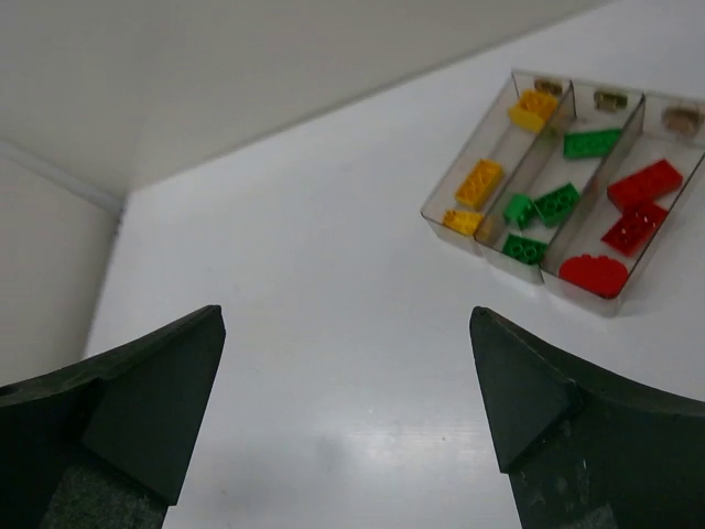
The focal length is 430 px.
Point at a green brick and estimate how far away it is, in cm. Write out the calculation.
Position in the image: (527, 250)
Edge pixels: (505, 244), (542, 256)
Size in the image = sqrt((542 - 505)^2 + (256 - 244)^2) = 39 px
Physical size ≈ 4.2 cm
Distance = focal length * physical size / size in the image = 430 * 4.2 / 39 = 46.3 cm
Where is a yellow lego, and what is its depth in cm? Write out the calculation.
Position in the image: (483, 179)
Edge pixels: (465, 204), (495, 162)
Size in the image = sqrt((495 - 465)^2 + (204 - 162)^2) = 52 px
Physical size ≈ 6.7 cm
Distance = focal length * physical size / size in the image = 430 * 6.7 / 52 = 55.4 cm
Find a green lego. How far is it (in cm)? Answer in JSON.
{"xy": [593, 143], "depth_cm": 50.9}
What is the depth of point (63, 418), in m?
0.07
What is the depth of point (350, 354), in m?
0.56
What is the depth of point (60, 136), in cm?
82.4
